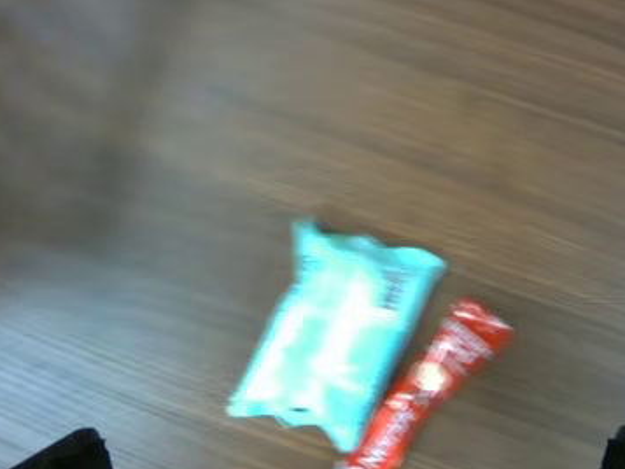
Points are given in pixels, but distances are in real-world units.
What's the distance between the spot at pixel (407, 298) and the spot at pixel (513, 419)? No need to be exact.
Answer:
12 centimetres
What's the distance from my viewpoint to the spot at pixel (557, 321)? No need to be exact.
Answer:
34 centimetres
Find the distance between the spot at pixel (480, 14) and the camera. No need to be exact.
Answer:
32 centimetres
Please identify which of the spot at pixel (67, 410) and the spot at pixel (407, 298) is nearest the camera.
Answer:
the spot at pixel (407, 298)
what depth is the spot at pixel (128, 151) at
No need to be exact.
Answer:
35 centimetres
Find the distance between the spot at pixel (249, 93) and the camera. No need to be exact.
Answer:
34 centimetres
